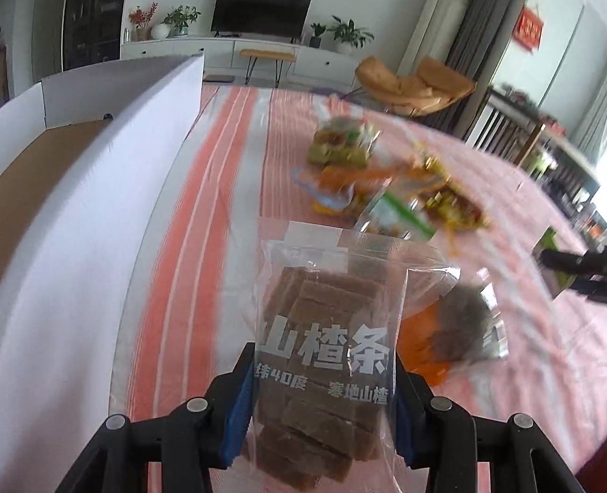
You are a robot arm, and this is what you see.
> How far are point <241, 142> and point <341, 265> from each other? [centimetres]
29.8
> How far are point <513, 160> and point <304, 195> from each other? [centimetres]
219.1
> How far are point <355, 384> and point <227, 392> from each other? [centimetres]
4.3
